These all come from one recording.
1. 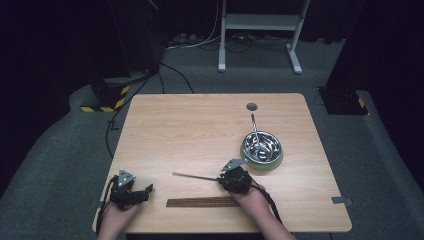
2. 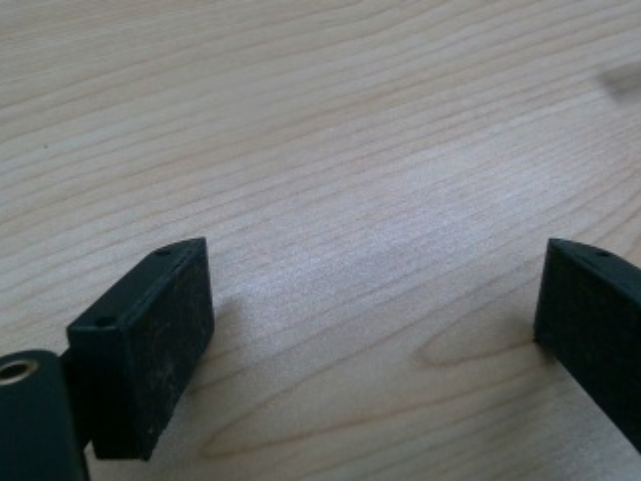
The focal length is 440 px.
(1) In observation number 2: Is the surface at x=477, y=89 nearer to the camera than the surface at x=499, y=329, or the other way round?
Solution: The surface at x=499, y=329
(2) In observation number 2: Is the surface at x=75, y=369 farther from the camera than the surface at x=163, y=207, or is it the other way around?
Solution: The surface at x=163, y=207
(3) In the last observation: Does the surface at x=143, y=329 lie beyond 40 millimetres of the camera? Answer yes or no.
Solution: Yes
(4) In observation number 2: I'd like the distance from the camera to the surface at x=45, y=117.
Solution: 138 millimetres
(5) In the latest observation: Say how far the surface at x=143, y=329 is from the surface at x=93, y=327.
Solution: 7 millimetres
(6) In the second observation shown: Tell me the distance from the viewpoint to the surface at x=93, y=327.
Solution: 62 millimetres
